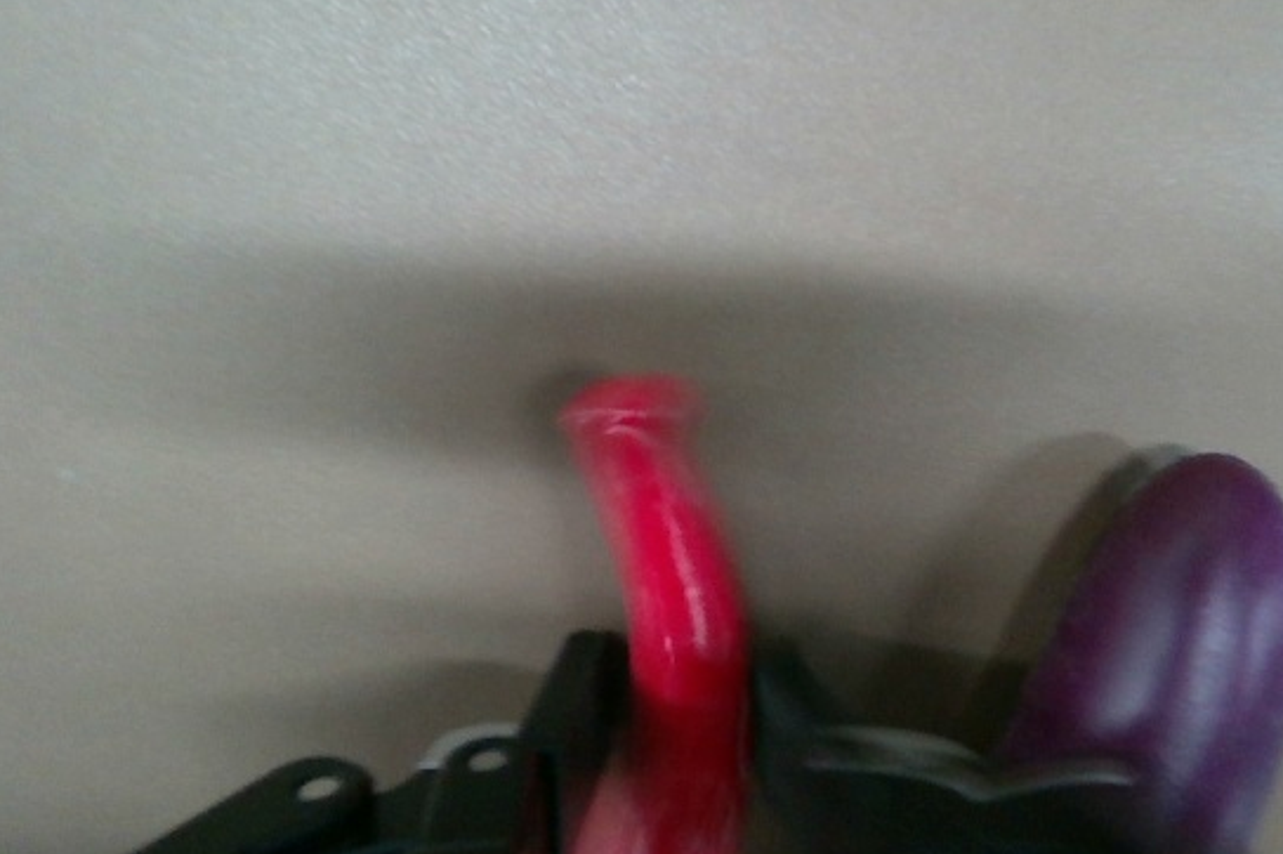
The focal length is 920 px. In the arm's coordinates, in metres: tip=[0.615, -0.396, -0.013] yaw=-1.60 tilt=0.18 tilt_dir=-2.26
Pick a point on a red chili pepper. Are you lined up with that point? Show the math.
Red chili pepper: pixel (659, 838)
Going straight down, the gripper lands at: (685, 688)
Offset right in the image: about -0.007 m
Offset up in the image: about -0.006 m
Image right, in the arm's axes = (cos(yaw), sin(yaw)) = (cos(-1.60), sin(-1.60)) = (-0.029, -1.000)
Image up, in the arm's axes = (-sin(yaw), cos(yaw)) = (1.000, -0.029)
Move = offset right * image right + offset up * image up = -0.007 * (-0.029, -1.000) + (-0.006) * (1.000, -0.029) = (-0.006, 0.007) m
Target = tip + move = (0.615, -0.396) + (-0.006, 0.007) = (0.609, -0.389) m
Distance to move = sqrt((-0.006)^2 + 0.007^2) = 0.009 m
Lined up (within 0.02 m)? 0.009 < 0.02, so yes
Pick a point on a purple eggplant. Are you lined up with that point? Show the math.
Purple eggplant: pixel (1168, 673)
Going straight down, the gripper lands at: (685, 688)
Offset right in the image: about 0.067 m
Offset up in the image: about 0.019 m
Image right, in the arm's axes = (cos(yaw), sin(yaw)) = (cos(-1.60), sin(-1.60)) = (-0.029, -1.000)
Image up, in the arm's axes = (-sin(yaw), cos(yaw)) = (1.000, -0.029)
Move = offset right * image right + offset up * image up = 0.067 * (-0.029, -1.000) + 0.019 * (1.000, -0.029) = (0.017, -0.068) m
Target = tip + move = (0.615, -0.396) + (0.017, -0.068) = (0.632, -0.464) m
Distance to move = sqrt(0.017^2 + (-0.068)^2) = 0.070 m
Lined up (within 0.02 m)? 0.070 >= 0.02, so no
